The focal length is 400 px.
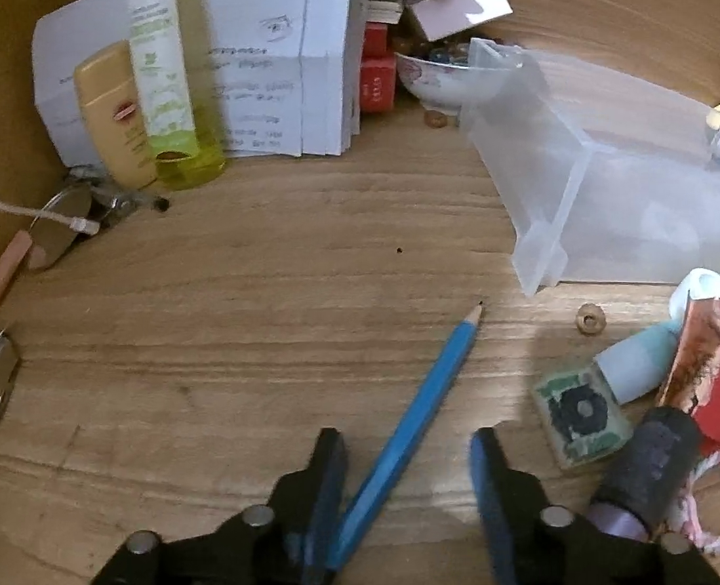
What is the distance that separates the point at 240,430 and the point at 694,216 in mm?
213

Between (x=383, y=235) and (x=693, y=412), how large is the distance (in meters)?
0.16

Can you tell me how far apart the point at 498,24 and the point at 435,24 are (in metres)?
0.11

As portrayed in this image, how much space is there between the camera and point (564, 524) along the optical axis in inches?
2.42

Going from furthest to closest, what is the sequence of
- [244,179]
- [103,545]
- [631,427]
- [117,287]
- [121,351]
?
[244,179] > [117,287] > [121,351] > [631,427] > [103,545]

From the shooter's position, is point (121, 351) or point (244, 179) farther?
point (244, 179)

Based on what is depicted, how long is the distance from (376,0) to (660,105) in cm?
23.2

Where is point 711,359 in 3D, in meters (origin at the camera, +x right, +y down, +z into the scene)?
(0.128, 0.021, 0.104)

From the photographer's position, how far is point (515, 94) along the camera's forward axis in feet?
0.55

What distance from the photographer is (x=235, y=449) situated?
0.13m

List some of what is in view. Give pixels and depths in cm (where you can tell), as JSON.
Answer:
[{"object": "bowl", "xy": [442, 79], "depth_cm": 26.4}, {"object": "black spool", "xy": [652, 466], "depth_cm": 8.9}, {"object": "blue pencil", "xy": [410, 433], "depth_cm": 12.4}, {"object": "clear plastic organizer box", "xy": [547, 178]}]

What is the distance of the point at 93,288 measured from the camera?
0.18 m

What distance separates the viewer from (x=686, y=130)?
245mm

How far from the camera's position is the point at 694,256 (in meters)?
0.16

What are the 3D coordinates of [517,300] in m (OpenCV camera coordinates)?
(0.070, 0.002, 0.170)

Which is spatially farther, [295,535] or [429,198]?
[429,198]

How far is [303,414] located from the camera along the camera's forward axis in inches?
5.38

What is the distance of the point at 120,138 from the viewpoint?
0.21 metres
